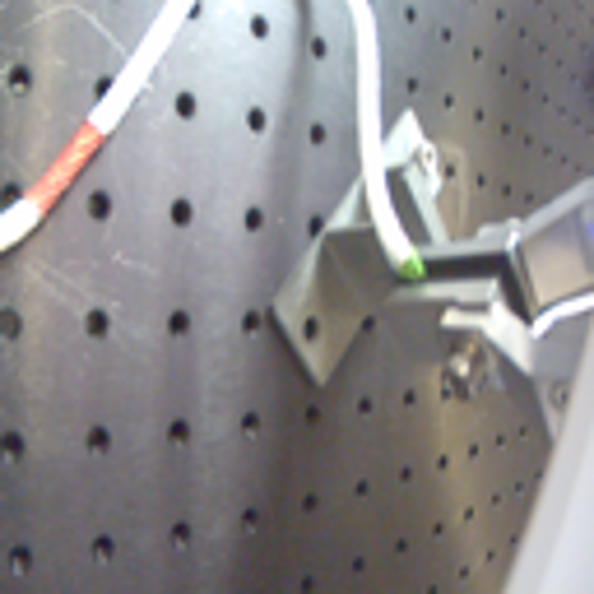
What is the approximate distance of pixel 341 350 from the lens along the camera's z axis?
0.174 meters

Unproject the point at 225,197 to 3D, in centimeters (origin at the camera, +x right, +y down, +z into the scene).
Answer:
(-2.4, -2.4, 15.0)

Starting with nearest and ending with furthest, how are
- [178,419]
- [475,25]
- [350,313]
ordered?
[178,419] → [350,313] → [475,25]

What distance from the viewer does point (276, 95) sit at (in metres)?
0.159

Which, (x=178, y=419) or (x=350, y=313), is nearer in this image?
(x=178, y=419)

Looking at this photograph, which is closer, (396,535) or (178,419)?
(178,419)

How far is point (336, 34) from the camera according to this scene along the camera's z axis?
17.3 cm

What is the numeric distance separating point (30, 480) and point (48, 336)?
3.1 cm

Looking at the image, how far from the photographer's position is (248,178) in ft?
0.505

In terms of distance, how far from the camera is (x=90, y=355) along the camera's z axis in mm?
127

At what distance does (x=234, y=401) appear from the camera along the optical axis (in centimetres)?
15.4

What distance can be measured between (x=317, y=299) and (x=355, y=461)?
5.2cm

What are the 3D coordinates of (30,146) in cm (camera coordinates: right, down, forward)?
(-7.3, -3.1, 11.5)

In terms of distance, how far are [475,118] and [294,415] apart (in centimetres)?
14.9

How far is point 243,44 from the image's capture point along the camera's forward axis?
0.496ft

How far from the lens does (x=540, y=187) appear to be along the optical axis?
0.264m

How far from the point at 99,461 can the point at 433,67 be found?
0.180m

